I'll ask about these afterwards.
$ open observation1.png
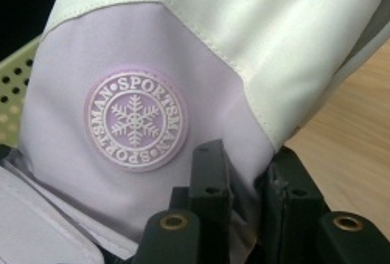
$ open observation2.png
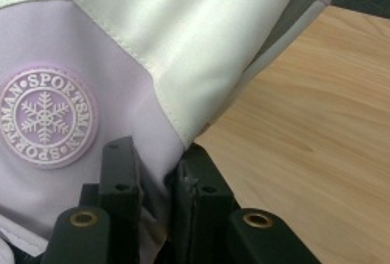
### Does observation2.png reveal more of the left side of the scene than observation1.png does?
no

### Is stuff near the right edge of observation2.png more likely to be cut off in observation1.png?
yes

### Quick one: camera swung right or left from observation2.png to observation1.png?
left

